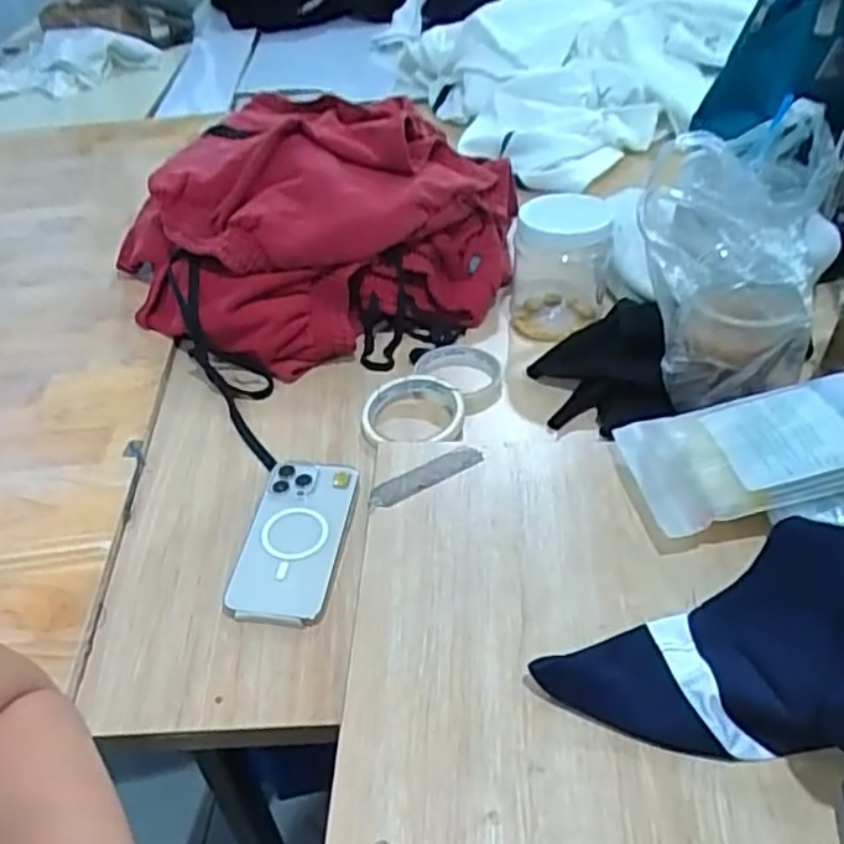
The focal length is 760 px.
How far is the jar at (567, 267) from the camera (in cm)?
80.3
